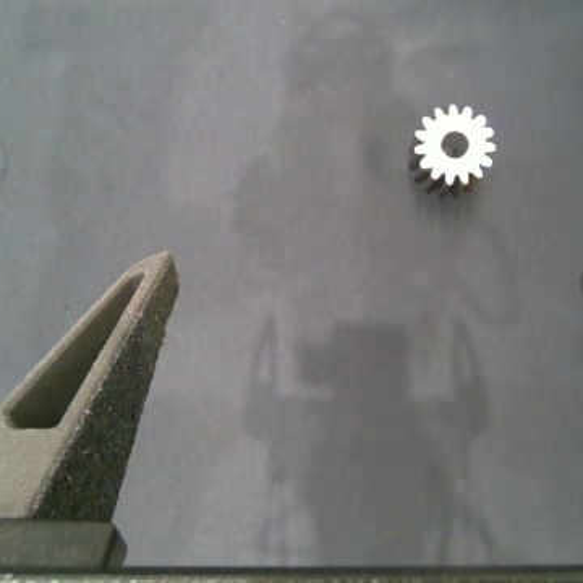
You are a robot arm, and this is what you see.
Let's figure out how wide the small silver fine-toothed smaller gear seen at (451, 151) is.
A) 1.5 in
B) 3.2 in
A
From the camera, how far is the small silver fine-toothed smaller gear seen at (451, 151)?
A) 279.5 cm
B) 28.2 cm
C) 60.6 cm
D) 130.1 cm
B
